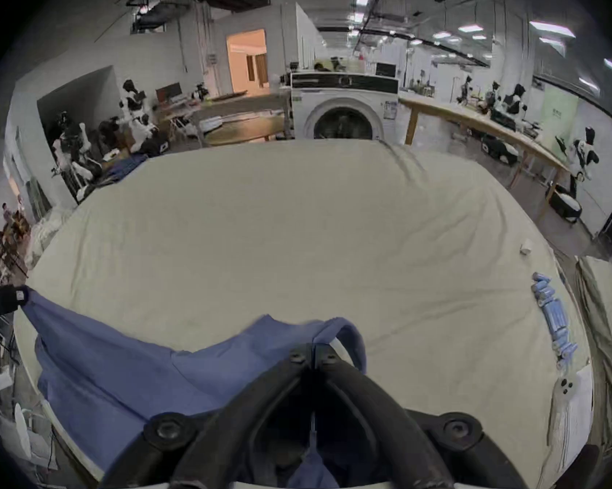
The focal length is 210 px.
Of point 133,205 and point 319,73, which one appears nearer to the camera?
point 133,205

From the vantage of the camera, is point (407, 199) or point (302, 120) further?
point (302, 120)

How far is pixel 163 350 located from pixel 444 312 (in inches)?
16.34

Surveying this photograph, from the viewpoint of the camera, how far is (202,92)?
8.557 ft

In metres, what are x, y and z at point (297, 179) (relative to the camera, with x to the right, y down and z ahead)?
(-0.022, -0.170, 0.521)

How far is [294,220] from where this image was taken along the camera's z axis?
0.404 metres

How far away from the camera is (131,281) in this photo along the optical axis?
12.33 inches

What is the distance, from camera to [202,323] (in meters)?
0.260

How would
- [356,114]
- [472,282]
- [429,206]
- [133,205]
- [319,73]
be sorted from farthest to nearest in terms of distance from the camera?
[356,114], [319,73], [133,205], [429,206], [472,282]

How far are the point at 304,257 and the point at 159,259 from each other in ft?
0.974

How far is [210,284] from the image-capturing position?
12.07 inches

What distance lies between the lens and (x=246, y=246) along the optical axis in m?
0.361

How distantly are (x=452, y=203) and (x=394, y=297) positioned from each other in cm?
34.6

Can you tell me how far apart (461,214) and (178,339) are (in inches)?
24.31

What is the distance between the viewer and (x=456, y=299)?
0.858 ft

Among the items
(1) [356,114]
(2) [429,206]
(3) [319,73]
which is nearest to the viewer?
(2) [429,206]

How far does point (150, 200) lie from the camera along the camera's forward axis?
1.723 ft

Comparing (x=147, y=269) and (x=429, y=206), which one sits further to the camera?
(x=429, y=206)

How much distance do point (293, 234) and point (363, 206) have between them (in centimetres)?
16.5

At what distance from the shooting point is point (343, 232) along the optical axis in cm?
37.3

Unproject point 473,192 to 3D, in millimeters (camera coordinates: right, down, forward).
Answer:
(505, -166, 479)

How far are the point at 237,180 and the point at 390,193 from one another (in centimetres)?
40.8

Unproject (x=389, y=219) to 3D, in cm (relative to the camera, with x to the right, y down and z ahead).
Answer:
(16.8, -5.1, 39.2)
